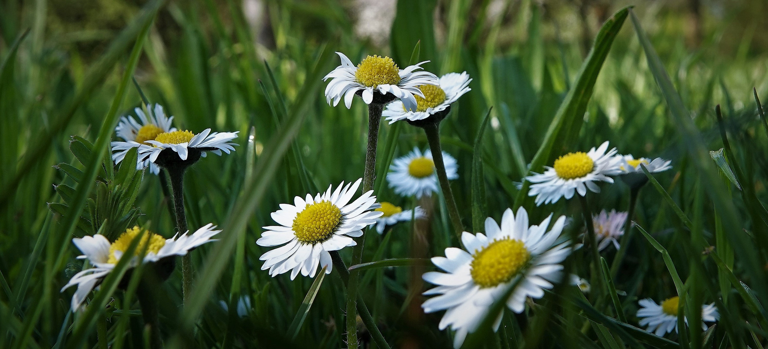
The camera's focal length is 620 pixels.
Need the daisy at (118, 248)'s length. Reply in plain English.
Approximately 2.3 centimeters.
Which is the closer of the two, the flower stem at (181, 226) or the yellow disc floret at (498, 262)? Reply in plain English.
It looks like the yellow disc floret is nearer.
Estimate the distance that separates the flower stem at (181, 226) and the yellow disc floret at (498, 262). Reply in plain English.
I'd say 5.4 centimeters.
